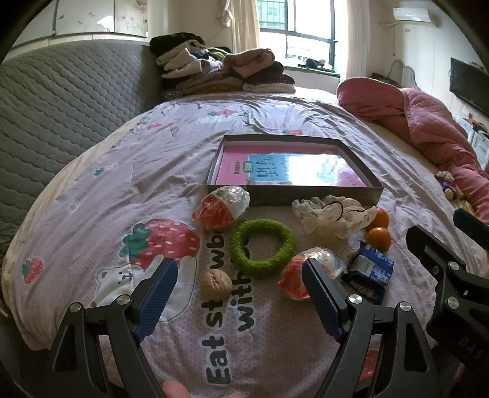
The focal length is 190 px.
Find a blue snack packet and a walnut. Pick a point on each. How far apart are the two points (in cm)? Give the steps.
Blue snack packet: pixel (370, 272), depth: about 16.6 cm
Walnut: pixel (216, 283), depth: about 17.1 cm
Offset across the image: about 16.7 cm
Depth offset = 17.1 - 16.6 = 0.5 cm
Total distance = sqrt(offset across the image^2 + depth offset^2) = sqrt(16.7^2 + 0.5^2) = 16.7 cm
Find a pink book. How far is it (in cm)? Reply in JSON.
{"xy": [275, 168], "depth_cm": 35.6}
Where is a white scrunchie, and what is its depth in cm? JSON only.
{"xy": [333, 219], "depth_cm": 19.6}
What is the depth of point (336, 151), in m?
0.42
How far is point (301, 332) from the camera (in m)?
0.15
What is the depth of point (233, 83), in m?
1.12
